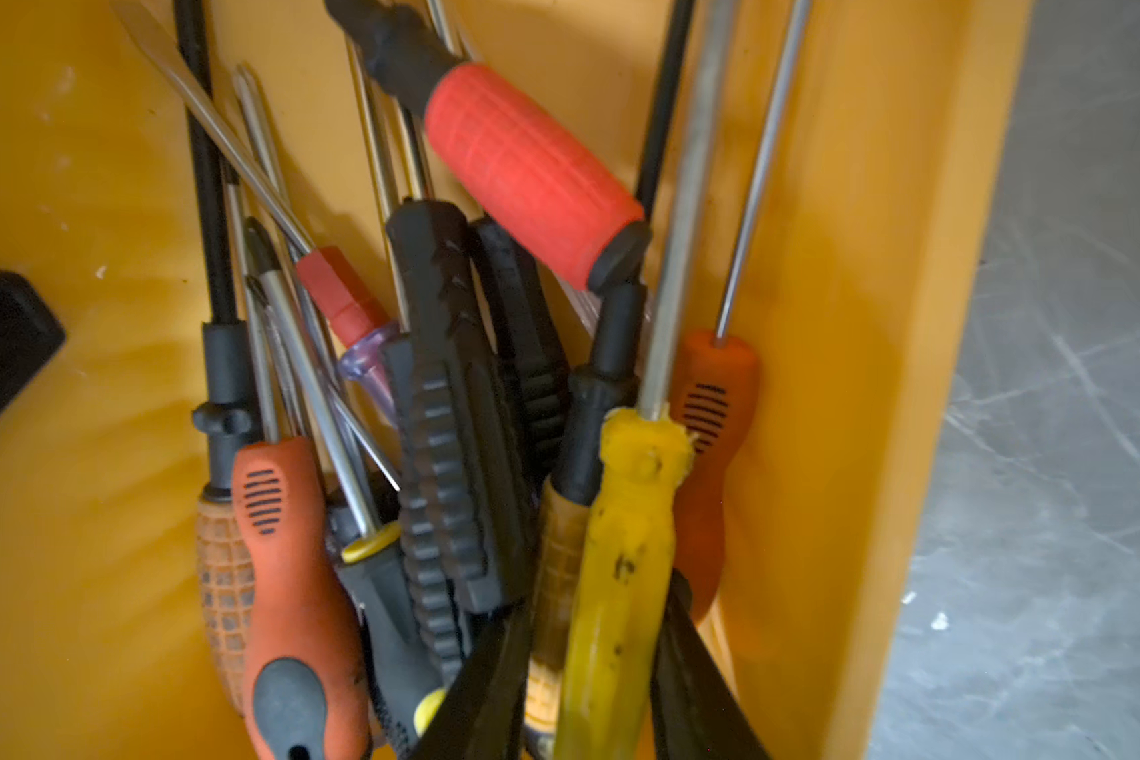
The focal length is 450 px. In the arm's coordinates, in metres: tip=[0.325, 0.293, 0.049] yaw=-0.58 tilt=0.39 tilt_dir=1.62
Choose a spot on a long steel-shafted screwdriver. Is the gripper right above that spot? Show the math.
Long steel-shafted screwdriver: at (621, 548)
Where the gripper would land: (577, 617)
Error right in the picture ≈ 0.012 m
Error up in the picture ≈ 0.026 m
Picture right, in the arm's axes = (cos(yaw), sin(yaw)) = (cos(-0.58), sin(-0.58)) = (0.836, -0.548)
Picture up, in the arm's axes = (-sin(yaw), cos(yaw)) = (0.548, 0.836)
Move = error right × picture right + error up × picture up = 0.012 × (0.836, -0.548) + 0.026 × (0.548, 0.836) = (0.024, 0.015) m
Goal = tip + move = (0.325, 0.293) + (0.024, 0.015) = (0.349, 0.308) m
Length of the move = √(0.024² + 0.015²) = 0.028 m
Lined up (within 0.02 m)? 0.028 ≥ 0.02, so no
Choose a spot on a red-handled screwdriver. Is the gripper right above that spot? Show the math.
Red-handled screwdriver: at (529, 168)
Where the gripper would land: (577, 617)
Error right in the picture ≈ -0.007 m
Error up in the picture ≈ 0.084 m
Picture right, in the arm's axes = (cos(yaw), sin(yaw)) = (cos(-0.58), sin(-0.58)) = (0.836, -0.548)
Picture up, in the arm's axes = (-sin(yaw), cos(yaw)) = (0.548, 0.836)
Move = error right × picture right + error up × picture up = -0.007 × (0.836, -0.548) + 0.084 × (0.548, 0.836) = (0.040, 0.074) m
Goal = tip + move = (0.325, 0.293) + (0.040, 0.074) = (0.365, 0.367) m
Length of the move = √(0.040² + 0.074²) = 0.084 m
Lined up (within 0.02 m)? 0.084 ≥ 0.02, so no
